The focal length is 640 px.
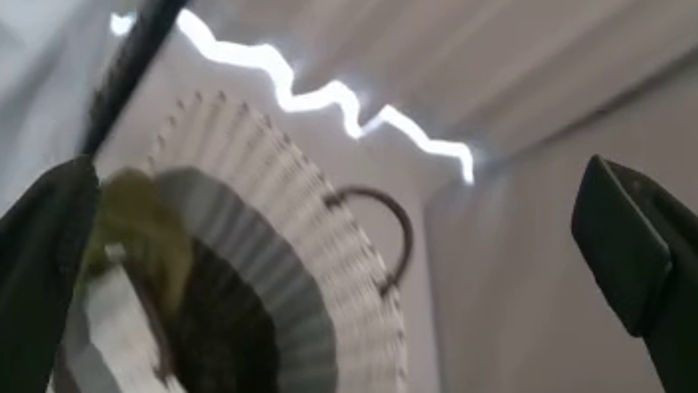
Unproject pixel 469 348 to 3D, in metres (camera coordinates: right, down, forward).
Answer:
(0.260, 0.332, 1.420)

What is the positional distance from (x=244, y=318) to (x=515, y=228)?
66.2cm

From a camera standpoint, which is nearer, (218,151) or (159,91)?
(218,151)

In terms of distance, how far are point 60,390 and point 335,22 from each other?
2.973 feet

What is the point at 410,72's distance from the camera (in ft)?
4.948

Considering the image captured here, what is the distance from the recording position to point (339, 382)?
2.893 feet

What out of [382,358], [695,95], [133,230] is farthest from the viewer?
[695,95]

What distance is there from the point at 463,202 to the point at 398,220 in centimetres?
16.4

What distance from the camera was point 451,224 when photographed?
1.590 meters

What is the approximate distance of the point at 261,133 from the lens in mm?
850

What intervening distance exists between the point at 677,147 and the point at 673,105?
0.091 metres

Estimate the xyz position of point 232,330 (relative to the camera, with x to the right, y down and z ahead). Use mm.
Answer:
(-204, 234, 1100)

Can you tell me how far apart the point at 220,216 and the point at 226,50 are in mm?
577

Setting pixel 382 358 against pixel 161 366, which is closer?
pixel 161 366

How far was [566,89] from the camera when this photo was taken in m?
1.534

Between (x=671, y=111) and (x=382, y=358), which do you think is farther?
(x=671, y=111)

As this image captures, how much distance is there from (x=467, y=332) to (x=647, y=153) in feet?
1.715

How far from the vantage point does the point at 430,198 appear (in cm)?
169.2

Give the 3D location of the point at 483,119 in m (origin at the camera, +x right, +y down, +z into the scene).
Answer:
(0.336, -0.195, 1.645)

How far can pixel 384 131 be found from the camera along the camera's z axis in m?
1.685

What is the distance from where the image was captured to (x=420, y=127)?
1.692m

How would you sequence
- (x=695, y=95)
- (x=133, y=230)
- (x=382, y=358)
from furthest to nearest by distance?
(x=695, y=95)
(x=382, y=358)
(x=133, y=230)

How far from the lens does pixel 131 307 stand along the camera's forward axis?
0.636 metres
